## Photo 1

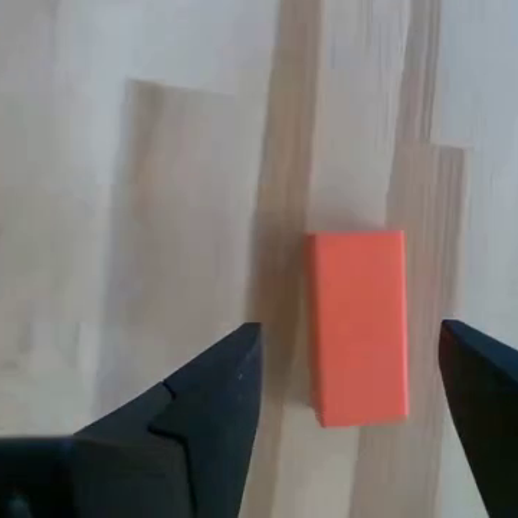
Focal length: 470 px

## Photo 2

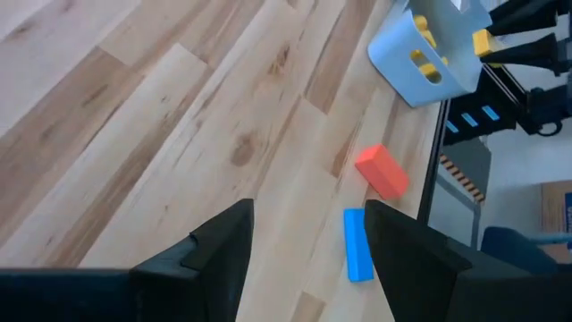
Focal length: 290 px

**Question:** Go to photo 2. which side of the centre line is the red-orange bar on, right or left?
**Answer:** Right

